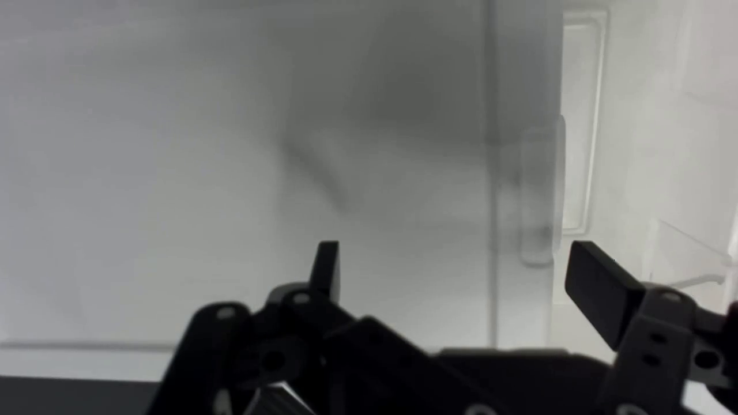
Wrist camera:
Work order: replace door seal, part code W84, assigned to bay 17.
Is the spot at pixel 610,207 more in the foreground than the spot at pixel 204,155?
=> Nope
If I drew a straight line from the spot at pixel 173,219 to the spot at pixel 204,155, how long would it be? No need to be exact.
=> 40 millimetres
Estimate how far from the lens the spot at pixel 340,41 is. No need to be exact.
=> 171 millimetres
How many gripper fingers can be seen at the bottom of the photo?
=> There are two gripper fingers.
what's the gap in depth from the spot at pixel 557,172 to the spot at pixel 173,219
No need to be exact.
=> 31 millimetres
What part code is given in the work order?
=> Part code W84
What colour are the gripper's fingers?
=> The gripper's fingers are black.
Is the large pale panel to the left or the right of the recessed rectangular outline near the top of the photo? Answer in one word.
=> Left
